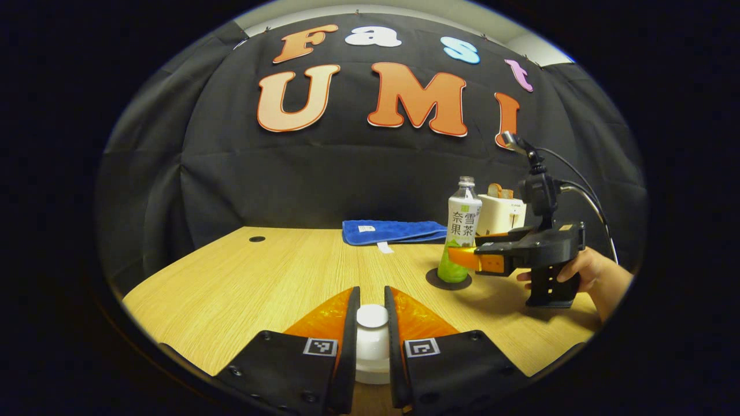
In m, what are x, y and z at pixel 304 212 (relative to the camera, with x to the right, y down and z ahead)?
(-0.228, 0.004, 0.611)

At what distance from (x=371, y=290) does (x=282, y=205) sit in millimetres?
458

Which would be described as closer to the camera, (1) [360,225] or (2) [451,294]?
(2) [451,294]

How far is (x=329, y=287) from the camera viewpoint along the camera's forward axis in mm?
305

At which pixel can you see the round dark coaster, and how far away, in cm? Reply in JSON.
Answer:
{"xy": [448, 286], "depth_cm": 29.5}

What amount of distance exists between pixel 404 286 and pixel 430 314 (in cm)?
22.4

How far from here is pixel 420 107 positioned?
498 mm

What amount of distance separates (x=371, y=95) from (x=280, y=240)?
60.3 centimetres

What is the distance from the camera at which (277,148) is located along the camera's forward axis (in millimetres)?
519

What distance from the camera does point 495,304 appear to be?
0.722 ft

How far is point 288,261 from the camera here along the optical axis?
0.397 m

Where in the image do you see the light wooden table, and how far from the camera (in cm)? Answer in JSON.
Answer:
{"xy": [261, 277], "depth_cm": 30.3}

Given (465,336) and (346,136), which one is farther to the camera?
(346,136)

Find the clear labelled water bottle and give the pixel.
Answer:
[461,231]

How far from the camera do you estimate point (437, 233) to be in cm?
51.5

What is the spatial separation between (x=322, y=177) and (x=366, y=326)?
54.7 cm

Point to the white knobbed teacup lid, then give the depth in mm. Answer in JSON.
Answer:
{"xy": [372, 338], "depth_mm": 87}

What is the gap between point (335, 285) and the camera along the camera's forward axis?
1.035 feet

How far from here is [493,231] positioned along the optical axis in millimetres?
473

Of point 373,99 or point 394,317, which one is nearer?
point 394,317

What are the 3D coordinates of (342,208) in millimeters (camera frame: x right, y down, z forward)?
(-97, -13, 623)
